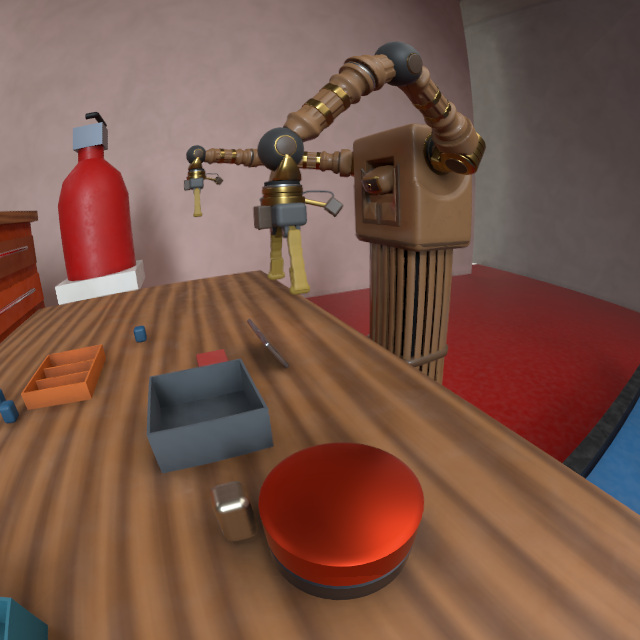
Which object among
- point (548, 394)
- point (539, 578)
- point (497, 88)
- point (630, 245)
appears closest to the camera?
point (539, 578)

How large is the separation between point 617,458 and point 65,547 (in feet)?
5.06

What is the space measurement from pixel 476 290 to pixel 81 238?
4.23 metres

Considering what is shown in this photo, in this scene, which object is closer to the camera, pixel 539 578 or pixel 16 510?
pixel 539 578

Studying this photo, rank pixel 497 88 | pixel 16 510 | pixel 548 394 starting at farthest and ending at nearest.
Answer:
pixel 497 88 > pixel 548 394 > pixel 16 510

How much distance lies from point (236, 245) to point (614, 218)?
504.8 cm

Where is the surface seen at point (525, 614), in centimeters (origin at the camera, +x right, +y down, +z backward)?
(13.9, 19.9, -12.5)

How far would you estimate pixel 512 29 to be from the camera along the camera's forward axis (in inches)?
132.41

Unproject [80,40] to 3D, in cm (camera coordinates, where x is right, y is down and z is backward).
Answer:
(-242.9, -283.5, -179.4)

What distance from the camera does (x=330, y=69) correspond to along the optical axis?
303.5 centimetres

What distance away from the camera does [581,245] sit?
3737 mm

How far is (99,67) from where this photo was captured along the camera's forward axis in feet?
6.66

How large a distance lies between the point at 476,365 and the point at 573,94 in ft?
15.30

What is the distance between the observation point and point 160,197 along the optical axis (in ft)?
9.19

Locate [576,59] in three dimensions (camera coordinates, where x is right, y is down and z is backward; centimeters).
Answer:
(384.7, -390.7, -268.6)

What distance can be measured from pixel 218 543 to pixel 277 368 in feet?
0.97

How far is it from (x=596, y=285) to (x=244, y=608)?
5.45 m

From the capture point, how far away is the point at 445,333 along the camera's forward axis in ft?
3.40

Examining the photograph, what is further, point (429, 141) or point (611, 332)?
point (611, 332)

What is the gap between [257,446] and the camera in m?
0.31

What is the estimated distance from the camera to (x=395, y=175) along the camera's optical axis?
82.2 centimetres

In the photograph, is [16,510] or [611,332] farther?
[611,332]

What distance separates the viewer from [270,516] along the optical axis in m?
0.17
